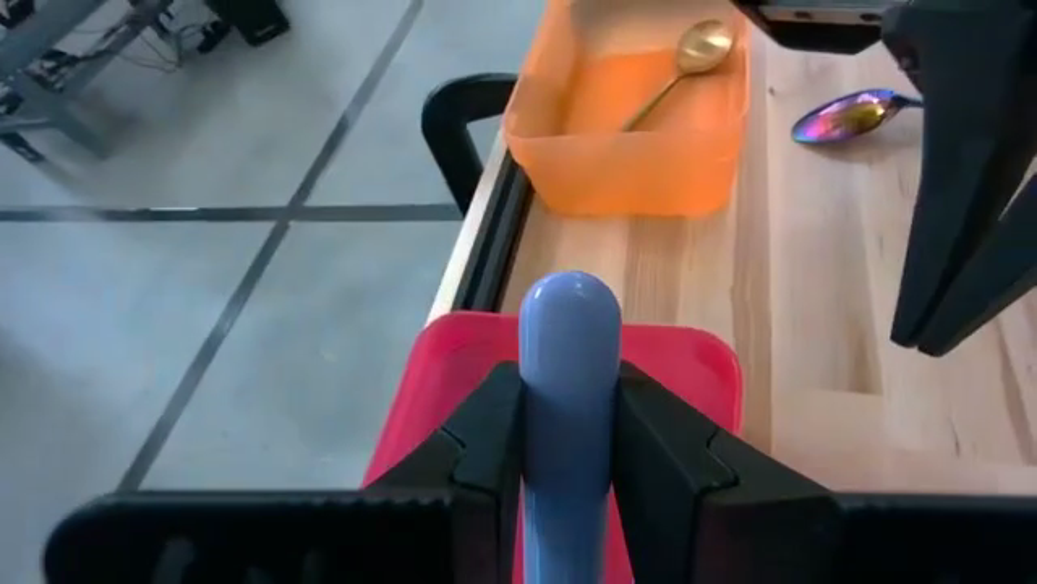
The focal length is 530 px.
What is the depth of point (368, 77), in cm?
244.7
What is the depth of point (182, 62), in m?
3.209
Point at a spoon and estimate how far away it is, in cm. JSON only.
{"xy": [862, 111], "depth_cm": 29.1}
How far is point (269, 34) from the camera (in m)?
3.089
